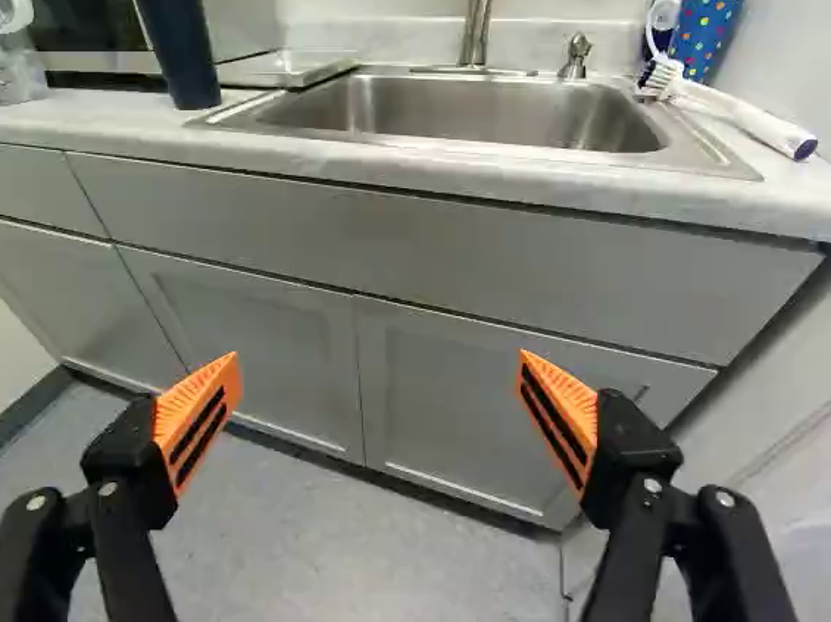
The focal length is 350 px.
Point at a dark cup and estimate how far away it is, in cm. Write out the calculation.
Position in the image: (175, 41)
Edge pixels: (145, 37), (206, 25)
Span in pixels = √((206 − 145)² + (37 − 25)²) = 62 px
True span ≈ 8.4 cm
Depth = focal length × true span / span in pixels = 350 × 8.4 / 62 = 47.4 cm
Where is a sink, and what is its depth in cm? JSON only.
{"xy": [693, 152], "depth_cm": 34.6}
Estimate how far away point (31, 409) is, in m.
1.05
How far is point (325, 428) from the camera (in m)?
0.81
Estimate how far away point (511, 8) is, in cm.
73.7
